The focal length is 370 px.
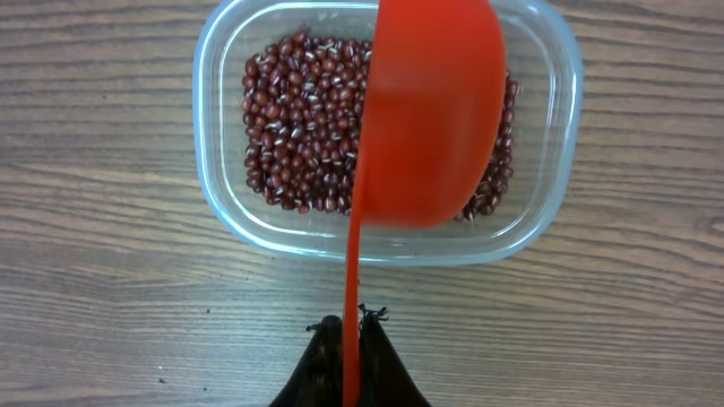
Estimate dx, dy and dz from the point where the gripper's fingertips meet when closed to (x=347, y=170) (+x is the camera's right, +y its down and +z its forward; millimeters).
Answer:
(-6, -52, 100)

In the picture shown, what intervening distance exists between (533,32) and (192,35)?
0.18 metres

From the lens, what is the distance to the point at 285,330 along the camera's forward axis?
25.5 centimetres

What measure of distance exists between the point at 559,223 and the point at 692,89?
0.11m

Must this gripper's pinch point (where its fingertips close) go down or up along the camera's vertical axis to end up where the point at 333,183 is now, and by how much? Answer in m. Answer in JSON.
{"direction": "up", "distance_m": 0.044}

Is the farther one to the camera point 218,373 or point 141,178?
point 218,373

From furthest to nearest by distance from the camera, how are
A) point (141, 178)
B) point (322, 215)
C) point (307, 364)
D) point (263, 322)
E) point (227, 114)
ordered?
1. point (263, 322)
2. point (141, 178)
3. point (322, 215)
4. point (227, 114)
5. point (307, 364)

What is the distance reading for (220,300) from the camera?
9.87 inches

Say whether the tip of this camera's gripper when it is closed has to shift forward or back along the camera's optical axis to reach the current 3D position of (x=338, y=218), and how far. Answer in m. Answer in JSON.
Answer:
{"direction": "forward", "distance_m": 0.107}

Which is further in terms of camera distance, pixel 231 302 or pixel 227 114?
pixel 231 302

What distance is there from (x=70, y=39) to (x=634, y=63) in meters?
0.33

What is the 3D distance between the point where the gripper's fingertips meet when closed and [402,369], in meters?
0.03

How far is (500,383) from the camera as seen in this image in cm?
26.0

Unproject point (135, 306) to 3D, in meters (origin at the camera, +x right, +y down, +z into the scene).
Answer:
(-0.155, 0.073, 0.253)

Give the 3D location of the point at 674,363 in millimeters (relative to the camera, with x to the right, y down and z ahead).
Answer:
(221, 113, 254)

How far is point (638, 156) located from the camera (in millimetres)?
225

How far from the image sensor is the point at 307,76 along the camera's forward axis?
18.3 centimetres

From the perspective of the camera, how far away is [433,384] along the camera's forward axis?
10.31 inches

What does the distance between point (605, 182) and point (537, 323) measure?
0.339 feet

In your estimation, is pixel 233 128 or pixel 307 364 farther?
pixel 233 128

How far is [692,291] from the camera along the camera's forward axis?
0.24 m

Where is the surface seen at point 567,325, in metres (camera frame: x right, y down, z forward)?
(0.143, 0.084, 0.250)

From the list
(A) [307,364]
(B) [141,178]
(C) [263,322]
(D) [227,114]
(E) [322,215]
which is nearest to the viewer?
(A) [307,364]

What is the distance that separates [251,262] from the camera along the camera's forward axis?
24.4 centimetres

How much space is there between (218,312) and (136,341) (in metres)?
0.07

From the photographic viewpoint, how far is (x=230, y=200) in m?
0.16
